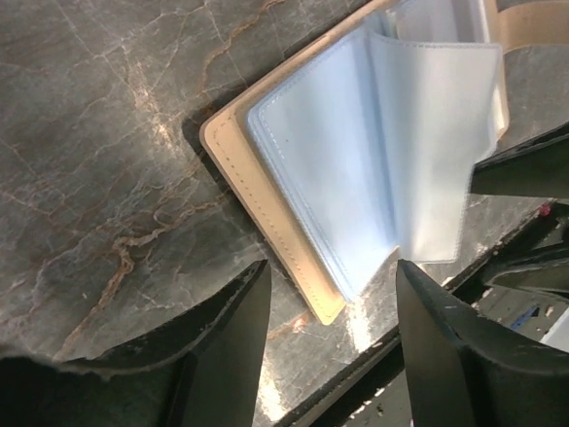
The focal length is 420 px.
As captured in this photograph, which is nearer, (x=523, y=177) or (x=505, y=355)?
(x=505, y=355)

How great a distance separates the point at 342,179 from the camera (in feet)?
0.527

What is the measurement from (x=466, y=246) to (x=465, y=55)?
0.448 feet

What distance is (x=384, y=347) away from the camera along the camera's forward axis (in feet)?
0.753

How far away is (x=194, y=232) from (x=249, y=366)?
0.166ft

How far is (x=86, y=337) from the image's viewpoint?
133mm

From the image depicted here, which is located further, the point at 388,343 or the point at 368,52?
the point at 388,343

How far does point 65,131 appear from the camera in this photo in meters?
0.116

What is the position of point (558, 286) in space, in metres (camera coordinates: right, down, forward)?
(0.100, 0.027, 0.142)

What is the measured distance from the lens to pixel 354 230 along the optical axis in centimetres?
17.3

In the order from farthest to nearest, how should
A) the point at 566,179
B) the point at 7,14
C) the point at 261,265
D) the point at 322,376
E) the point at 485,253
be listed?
the point at 485,253
the point at 322,376
the point at 566,179
the point at 261,265
the point at 7,14

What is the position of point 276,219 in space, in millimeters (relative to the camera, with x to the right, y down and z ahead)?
(-2, 2, 155)

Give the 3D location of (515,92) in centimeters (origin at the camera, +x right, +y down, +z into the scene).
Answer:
(13.4, -7.0, 23.0)

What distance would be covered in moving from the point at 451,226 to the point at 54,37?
0.153 m

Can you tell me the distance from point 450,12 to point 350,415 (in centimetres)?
20.4

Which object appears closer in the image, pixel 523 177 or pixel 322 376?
pixel 523 177

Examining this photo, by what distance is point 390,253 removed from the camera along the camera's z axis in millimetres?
193

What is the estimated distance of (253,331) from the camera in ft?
0.382

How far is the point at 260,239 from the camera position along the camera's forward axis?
158 mm

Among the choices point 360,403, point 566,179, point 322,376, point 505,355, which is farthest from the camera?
point 360,403

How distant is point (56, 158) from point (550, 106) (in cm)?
27.7

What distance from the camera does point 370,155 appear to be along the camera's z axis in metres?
0.165

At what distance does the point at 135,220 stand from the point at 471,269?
210 mm
